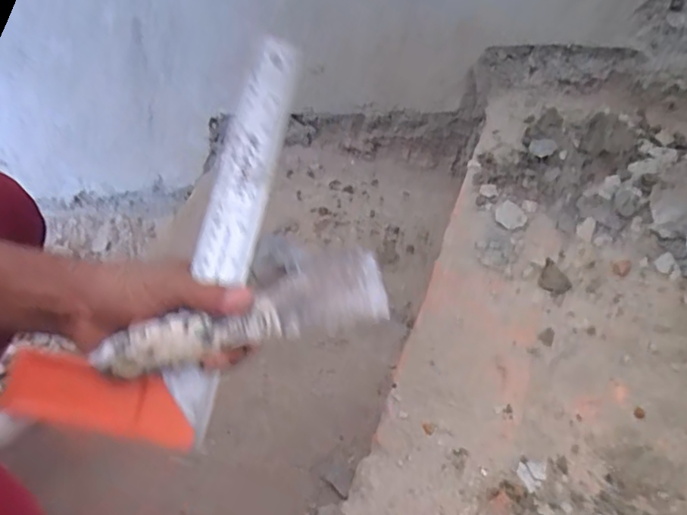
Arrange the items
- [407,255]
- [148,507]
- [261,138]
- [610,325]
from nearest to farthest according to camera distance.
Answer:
1. [261,138]
2. [610,325]
3. [148,507]
4. [407,255]

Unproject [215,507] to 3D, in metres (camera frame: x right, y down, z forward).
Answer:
(-0.123, 0.241, 0.573)

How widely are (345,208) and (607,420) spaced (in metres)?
0.45

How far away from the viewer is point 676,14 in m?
0.59

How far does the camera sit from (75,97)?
84.7cm

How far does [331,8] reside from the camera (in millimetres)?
757

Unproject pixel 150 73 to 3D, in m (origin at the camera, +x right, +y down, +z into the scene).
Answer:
(-0.255, -0.243, 0.803)

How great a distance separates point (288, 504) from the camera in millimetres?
572

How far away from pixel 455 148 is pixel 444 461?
0.46m

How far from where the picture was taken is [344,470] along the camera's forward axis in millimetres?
588

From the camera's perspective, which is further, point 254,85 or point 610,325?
point 610,325

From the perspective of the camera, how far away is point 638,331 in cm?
51.0

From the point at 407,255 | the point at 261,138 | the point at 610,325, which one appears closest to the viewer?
the point at 261,138

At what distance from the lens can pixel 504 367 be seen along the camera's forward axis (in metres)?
0.49

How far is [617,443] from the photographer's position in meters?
0.45

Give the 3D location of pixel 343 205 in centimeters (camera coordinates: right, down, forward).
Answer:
(0.0, -7.0, 82.0)

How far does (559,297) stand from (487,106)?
0.29m

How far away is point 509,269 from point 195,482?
0.37 m

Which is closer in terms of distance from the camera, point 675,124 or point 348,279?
point 348,279

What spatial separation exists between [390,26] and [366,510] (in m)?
0.56

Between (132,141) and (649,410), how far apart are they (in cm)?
74.9

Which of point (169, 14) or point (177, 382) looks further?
point (169, 14)

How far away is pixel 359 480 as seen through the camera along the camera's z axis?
0.44 metres
